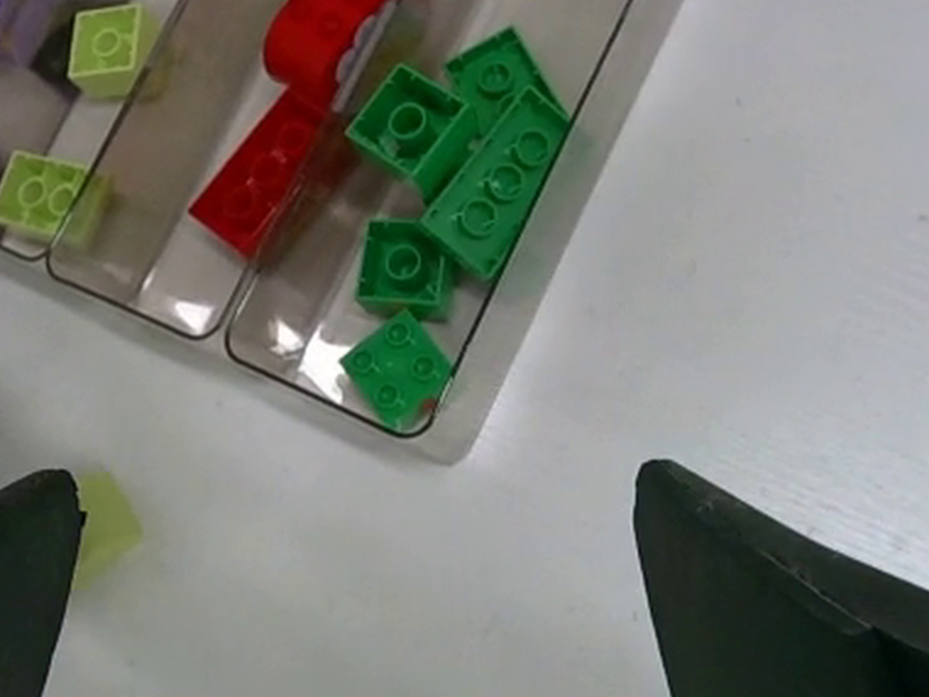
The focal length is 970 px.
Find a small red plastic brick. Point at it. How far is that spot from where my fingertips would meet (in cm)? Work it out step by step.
Where the fingertips would meet: at (355, 487), depth ≈ 14.9 cm
Small red plastic brick: at (240, 206), depth ≈ 37.1 cm
Forward = object depth − fingertip depth = 37.1 − 14.9 = 22.2 cm
Right of the fingertips ≈ -5.2 cm
Down from the fingertips ≈ -7.9 cm
Distance = √(forward² + right² + down²) = √(22.2² + (-5.2)² + (-7.9)²) = 24.1 cm
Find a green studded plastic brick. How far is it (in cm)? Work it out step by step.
Pixel: (397, 365)
Edge pixels: (372, 336), (426, 405)
Size in pixels = √((426 − 372)² + (405 − 336)²) = 88 px
Physical size ≈ 3.2 cm
Depth = focal length × physical size / size in pixels = 970 × 3.2 / 88 = 35.3 cm
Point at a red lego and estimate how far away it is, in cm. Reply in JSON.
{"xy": [311, 37], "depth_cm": 36.1}
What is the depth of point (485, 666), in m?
0.33
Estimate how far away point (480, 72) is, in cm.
36.5
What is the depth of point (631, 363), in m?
0.34
